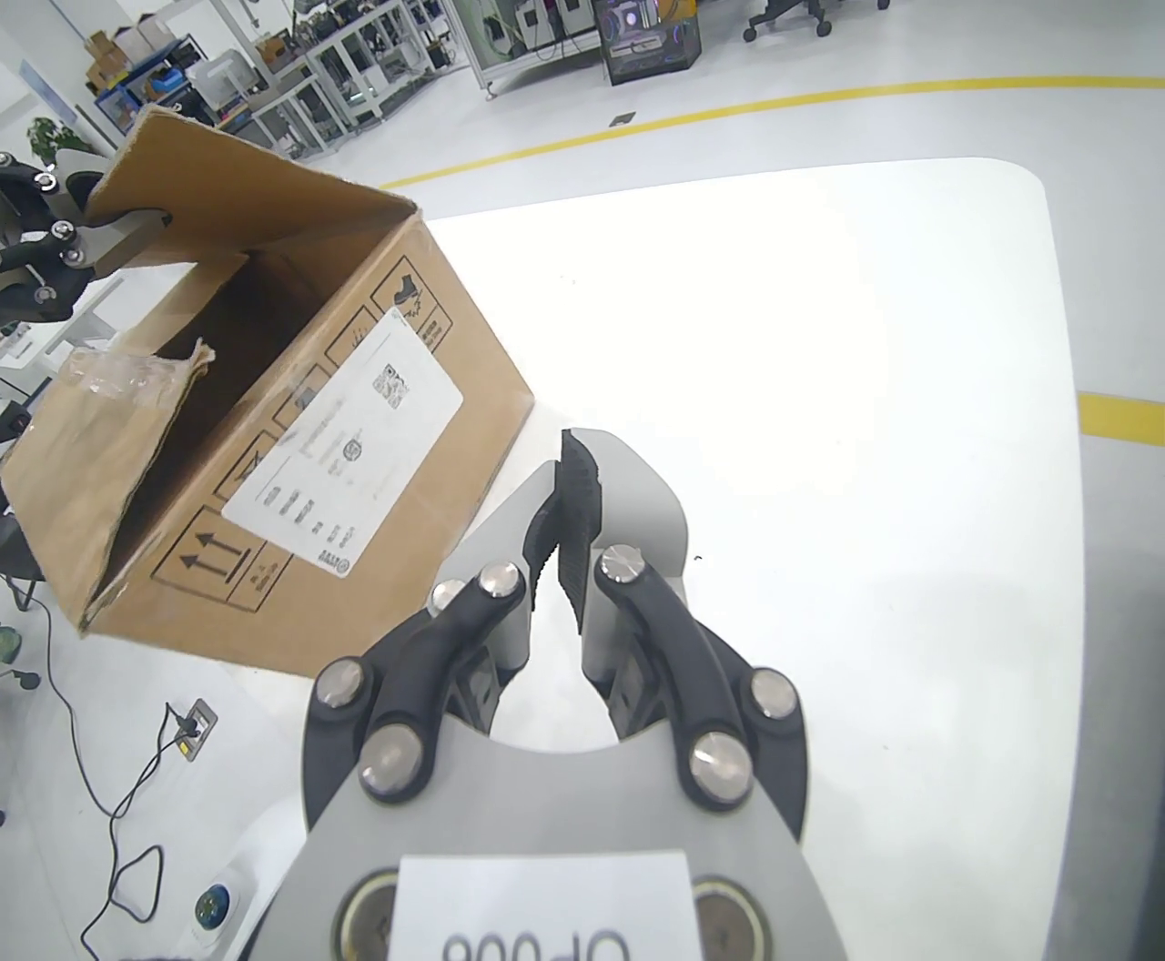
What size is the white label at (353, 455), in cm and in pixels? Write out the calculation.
Actual size ≈ 12.3 cm
Edges: (280, 546), (433, 357)
Size in pixels = √((433 − 280)² + (546 − 357)²) = 243 px
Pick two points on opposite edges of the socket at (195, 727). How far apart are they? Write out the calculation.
Actual size ≈ 12.6 cm
Edges: (181, 752), (208, 707)
Size in pixels = √((208 − 181)² + (752 − 707)²) = 52 px
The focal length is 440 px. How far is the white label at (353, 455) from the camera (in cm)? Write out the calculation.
Distance = focal length × actual size ÷ size in pixels = 440 × 12.3 ÷ 243 = 22.3 cm
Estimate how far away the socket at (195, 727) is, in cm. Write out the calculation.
Distance = focal length × actual size ÷ size in pixels = 440 × 12.6 ÷ 52 = 106.6 cm
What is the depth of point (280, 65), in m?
3.81
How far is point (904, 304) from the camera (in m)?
0.28
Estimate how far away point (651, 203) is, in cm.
45.7
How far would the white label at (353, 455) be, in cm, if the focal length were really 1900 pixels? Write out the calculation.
Distance = focal length × actual size ÷ size in pixels = 1900 × 12.3 ÷ 243 = 96.2 cm
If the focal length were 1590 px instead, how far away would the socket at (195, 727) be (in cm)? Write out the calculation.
Distance = focal length × actual size ÷ size in pixels = 1590 × 12.6 ÷ 52 = 385.3 cm
